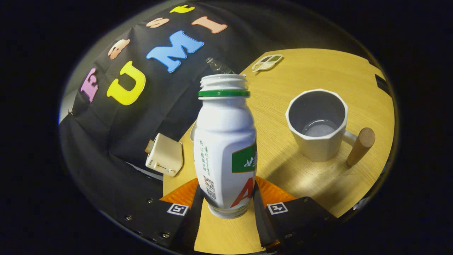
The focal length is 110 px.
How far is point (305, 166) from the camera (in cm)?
15.3
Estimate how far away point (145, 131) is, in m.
0.673
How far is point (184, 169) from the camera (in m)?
0.450
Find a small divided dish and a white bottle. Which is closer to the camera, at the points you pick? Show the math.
Small divided dish: at (267, 62), depth ≈ 49.7 cm
White bottle: at (225, 141), depth ≈ 7.3 cm
Depths: 7.3 < 49.7
Answer: white bottle
